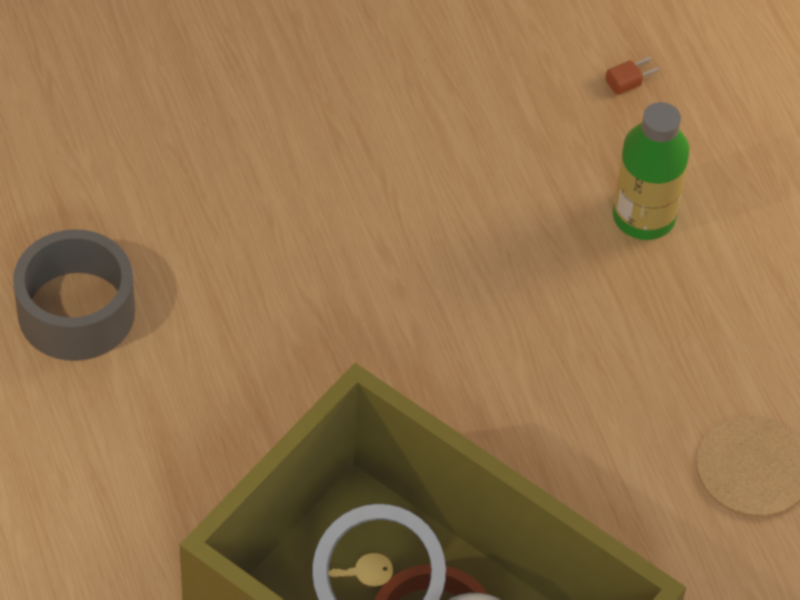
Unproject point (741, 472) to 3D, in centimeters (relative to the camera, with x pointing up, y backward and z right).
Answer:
(-13.4, -219.5, 26.5)

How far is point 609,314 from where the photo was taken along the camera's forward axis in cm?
228.0

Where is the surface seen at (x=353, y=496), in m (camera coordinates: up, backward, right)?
(-0.151, -2.172, -0.036)

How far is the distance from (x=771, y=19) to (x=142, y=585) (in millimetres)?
769

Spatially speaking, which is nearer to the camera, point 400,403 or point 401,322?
point 400,403

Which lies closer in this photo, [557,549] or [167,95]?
[557,549]

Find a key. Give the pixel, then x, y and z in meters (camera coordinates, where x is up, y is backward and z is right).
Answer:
(368, 571), at (-0.204, -2.131, -0.024)

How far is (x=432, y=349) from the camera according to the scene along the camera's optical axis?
225.5cm

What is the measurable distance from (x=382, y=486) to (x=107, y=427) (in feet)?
0.722

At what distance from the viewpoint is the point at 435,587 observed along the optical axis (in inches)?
80.03

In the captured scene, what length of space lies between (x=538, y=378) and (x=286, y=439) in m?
0.267

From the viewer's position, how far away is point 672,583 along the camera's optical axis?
78.94 inches

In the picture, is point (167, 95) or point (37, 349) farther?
point (167, 95)

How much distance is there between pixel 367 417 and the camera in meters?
2.120

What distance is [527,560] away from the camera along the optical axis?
2.107 meters

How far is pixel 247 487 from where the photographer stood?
6.683ft

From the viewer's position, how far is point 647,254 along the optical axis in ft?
7.596

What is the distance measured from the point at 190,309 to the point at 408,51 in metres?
0.324
